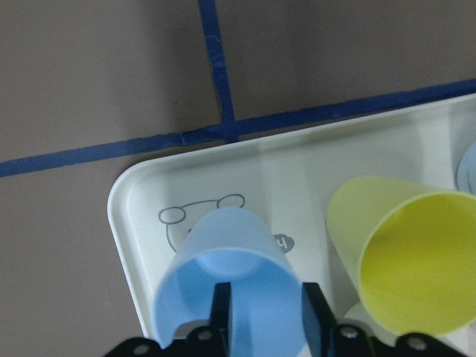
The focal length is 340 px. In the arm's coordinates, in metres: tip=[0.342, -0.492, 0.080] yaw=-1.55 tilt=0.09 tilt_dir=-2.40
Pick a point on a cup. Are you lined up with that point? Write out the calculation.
Cup: pixel (230, 256)
Where the gripper would land: (251, 241)
Offset right in the image ~ -0.015 m
Offset up in the image ~ -0.009 m
Image right, in the arm's axes = (cos(yaw), sin(yaw)) = (cos(-1.55), sin(-1.55)) = (0.021, -1.000)
Image up, in the arm's axes = (-sin(yaw), cos(yaw)) = (1.000, 0.021)
Move = offset right * image right + offset up * image up = -0.015 * (0.021, -1.000) + (-0.009) * (1.000, 0.021) = (-0.009, 0.015) m
Goal = tip + move = (0.342, -0.492) + (-0.009, 0.015) = (0.333, -0.477) m
Distance to move = sqrt((-0.009)**2 + 0.015**2) = 0.017 m
Lined up (within 0.02 m)? 0.017 < 0.02, so yes
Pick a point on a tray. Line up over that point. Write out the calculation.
Tray: pixel (126, 223)
Where the gripper would land: (251, 241)
Offset right in the image ~ -0.085 m
Offset up in the image ~ 0.017 m
Image right, in the arm's axes = (cos(yaw), sin(yaw)) = (cos(-1.55), sin(-1.55)) = (0.021, -1.000)
Image up, in the arm's axes = (-sin(yaw), cos(yaw)) = (1.000, 0.021)
Move = offset right * image right + offset up * image up = -0.085 * (0.021, -1.000) + 0.017 * (1.000, 0.021) = (0.015, 0.085) m
Goal = tip + move = (0.342, -0.492) + (0.015, 0.085) = (0.357, -0.407) m
Distance to move = sqrt(0.015**2 + 0.085**2) = 0.086 m
Lined up already (within 0.02 m)? 0.086 >= 0.02, so no
